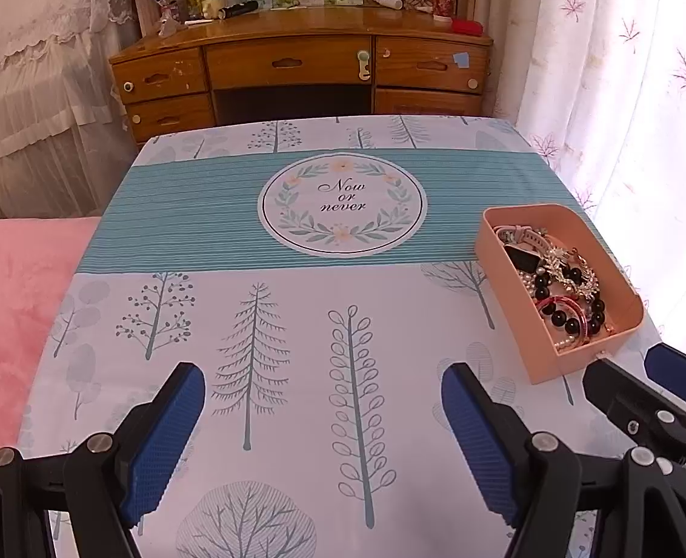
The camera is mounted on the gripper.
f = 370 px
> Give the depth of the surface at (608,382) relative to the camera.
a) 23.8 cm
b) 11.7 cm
b)
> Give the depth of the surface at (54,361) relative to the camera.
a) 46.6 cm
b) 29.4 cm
b)
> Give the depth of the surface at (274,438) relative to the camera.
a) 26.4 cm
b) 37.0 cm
a)
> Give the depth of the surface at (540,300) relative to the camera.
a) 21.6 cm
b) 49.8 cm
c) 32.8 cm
c)
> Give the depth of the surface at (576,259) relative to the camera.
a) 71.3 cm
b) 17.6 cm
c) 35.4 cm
c)
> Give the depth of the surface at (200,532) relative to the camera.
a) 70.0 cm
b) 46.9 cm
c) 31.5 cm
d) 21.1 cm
d)
